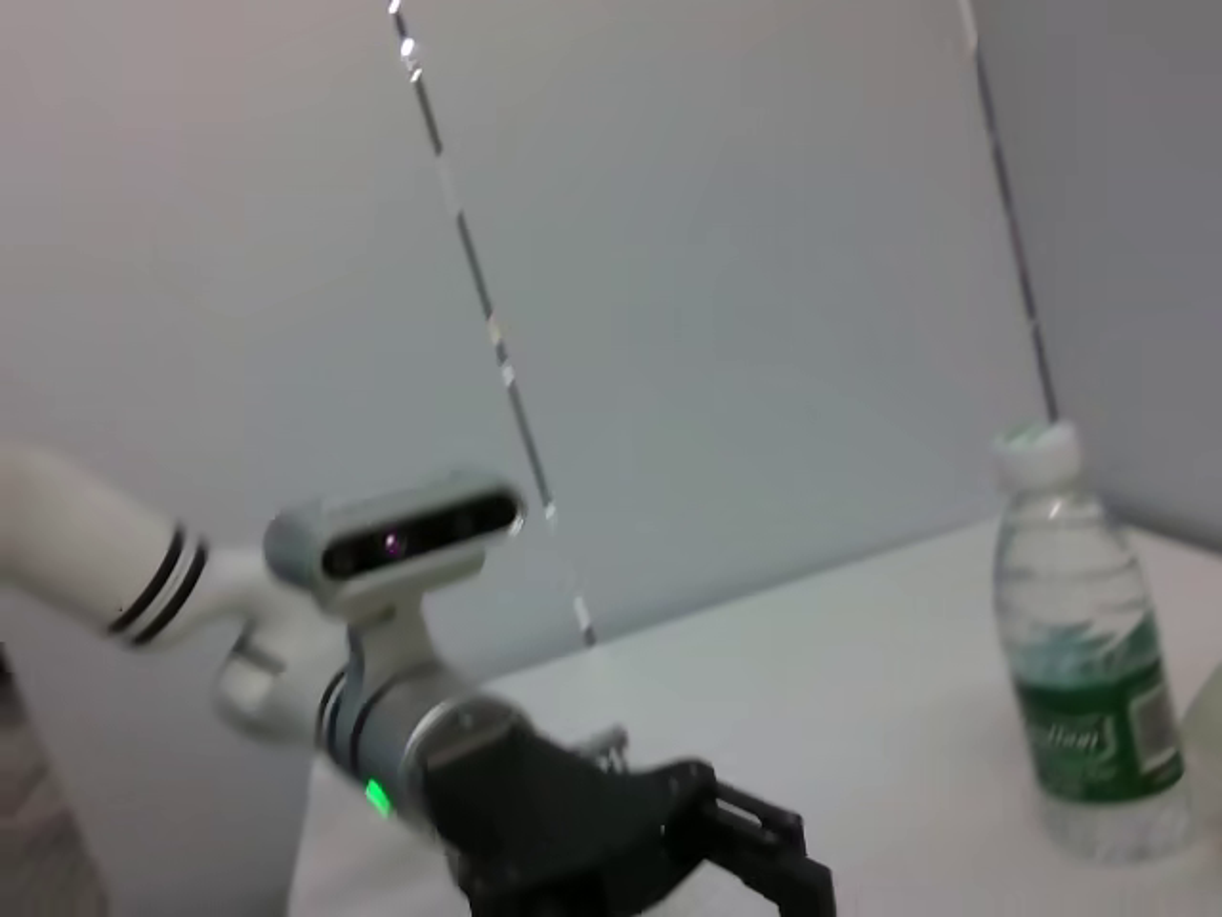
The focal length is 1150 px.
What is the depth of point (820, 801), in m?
0.575
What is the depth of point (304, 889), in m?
0.629
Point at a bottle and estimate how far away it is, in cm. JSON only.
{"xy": [1072, 671], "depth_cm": 44.8}
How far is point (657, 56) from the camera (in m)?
0.818
